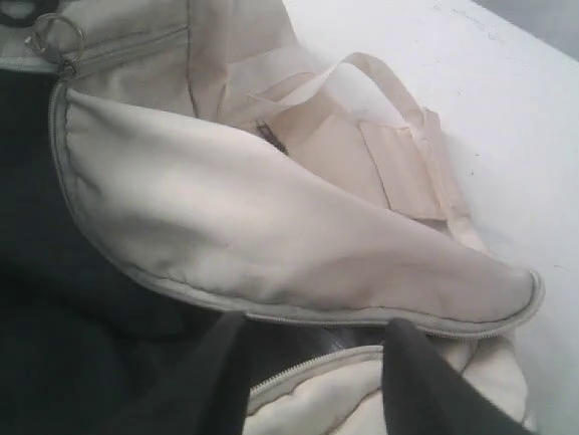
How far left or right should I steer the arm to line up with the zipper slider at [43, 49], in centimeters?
18.2 centimeters to the left.
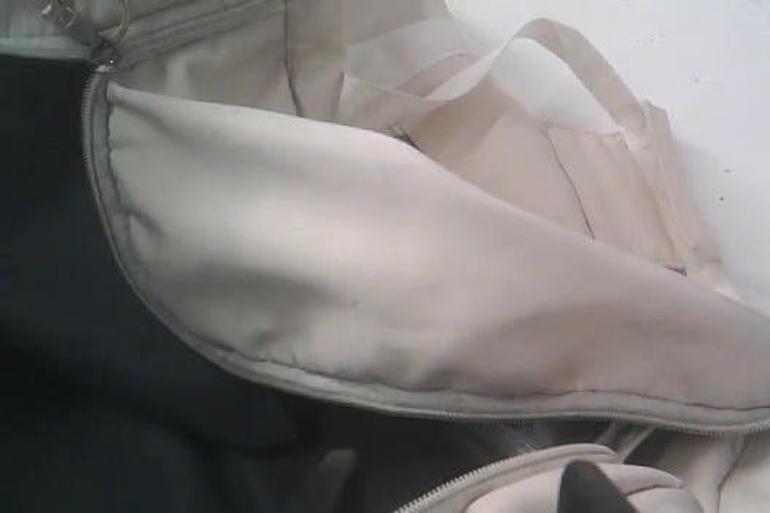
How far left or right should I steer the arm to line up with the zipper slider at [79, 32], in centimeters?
17.1 centimeters to the left.
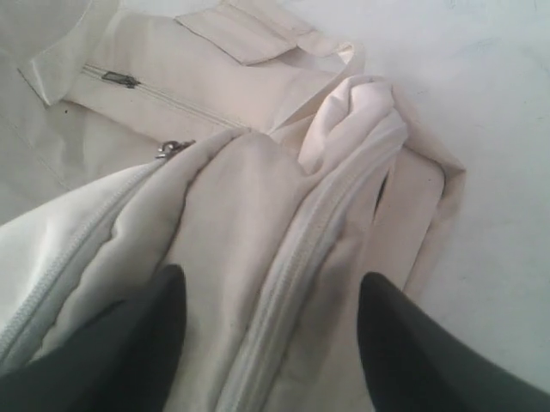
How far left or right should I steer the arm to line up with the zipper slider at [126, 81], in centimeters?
11.8 centimeters to the left.
